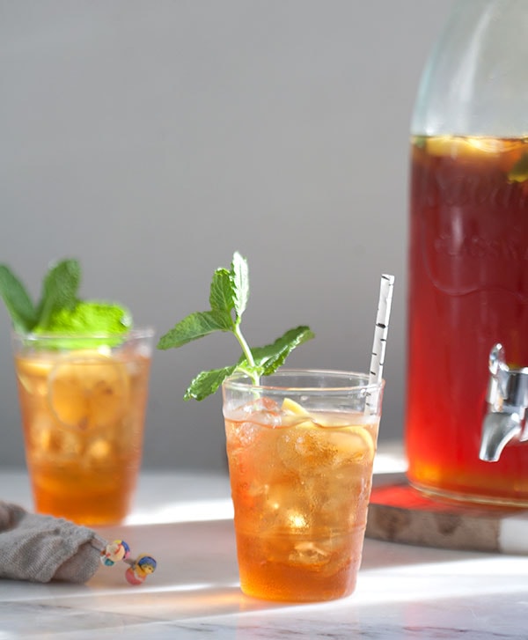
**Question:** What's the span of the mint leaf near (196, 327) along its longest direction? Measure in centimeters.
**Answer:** About 4.1cm

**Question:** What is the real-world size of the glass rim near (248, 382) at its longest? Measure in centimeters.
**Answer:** About 8.2cm

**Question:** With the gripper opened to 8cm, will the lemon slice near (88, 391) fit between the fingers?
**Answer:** Yes

